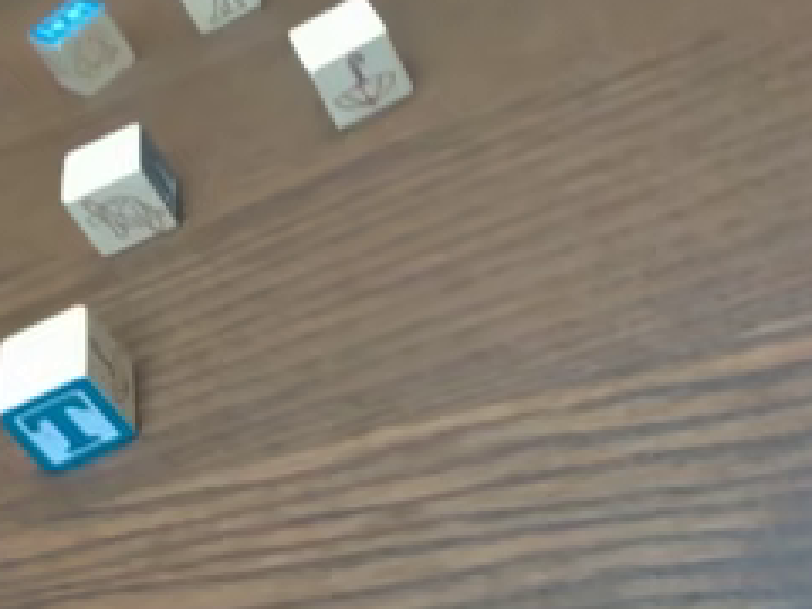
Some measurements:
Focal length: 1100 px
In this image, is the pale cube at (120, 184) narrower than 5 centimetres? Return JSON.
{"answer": true}
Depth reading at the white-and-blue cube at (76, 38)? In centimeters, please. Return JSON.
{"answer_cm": 47}
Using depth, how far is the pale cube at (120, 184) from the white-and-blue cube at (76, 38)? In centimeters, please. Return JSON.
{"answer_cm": 13}
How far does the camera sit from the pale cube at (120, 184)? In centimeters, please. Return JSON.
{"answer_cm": 37}
